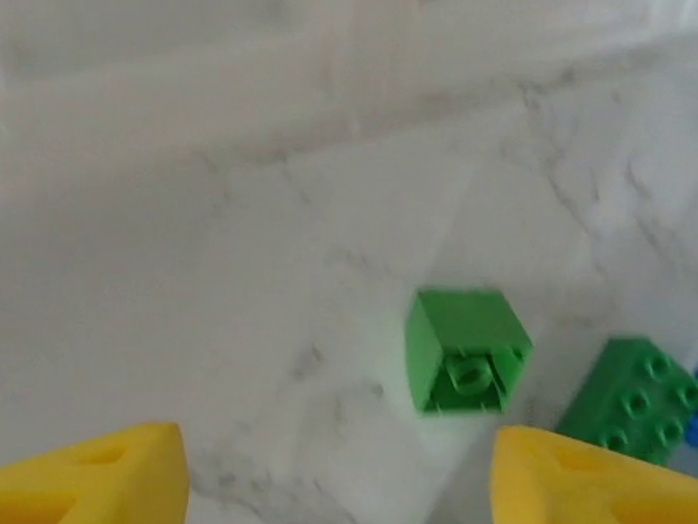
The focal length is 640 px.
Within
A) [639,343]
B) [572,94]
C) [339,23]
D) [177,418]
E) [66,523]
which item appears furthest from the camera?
[572,94]

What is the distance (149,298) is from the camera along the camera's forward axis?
0.669 ft

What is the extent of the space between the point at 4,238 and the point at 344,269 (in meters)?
0.109

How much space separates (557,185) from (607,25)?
6.0 cm

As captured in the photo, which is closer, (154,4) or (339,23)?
(339,23)

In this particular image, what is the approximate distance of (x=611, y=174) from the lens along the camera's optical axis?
25.7cm

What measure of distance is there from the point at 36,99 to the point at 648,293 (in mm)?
224

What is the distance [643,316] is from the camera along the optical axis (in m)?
0.251

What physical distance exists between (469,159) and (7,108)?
0.509 ft

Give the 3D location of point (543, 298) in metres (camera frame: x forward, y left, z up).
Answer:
(0.241, -0.072, -0.014)

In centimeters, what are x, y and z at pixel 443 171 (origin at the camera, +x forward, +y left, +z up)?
(23.7, -3.5, 3.4)

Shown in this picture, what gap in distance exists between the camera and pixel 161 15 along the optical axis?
0.707 ft

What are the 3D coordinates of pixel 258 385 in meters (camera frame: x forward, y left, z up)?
(0.209, 0.030, -0.040)

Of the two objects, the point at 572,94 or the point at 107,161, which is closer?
the point at 107,161

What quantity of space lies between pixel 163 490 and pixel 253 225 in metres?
0.139

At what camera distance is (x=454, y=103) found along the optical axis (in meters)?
0.243

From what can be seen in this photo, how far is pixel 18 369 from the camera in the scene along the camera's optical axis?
0.191m

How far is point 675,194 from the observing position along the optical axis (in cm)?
26.4

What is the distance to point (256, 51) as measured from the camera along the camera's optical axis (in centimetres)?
17.6

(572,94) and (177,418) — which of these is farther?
(572,94)

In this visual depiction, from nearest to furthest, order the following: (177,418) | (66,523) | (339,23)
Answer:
(66,523) → (339,23) → (177,418)

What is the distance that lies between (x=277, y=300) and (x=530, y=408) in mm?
100

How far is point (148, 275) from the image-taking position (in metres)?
0.205
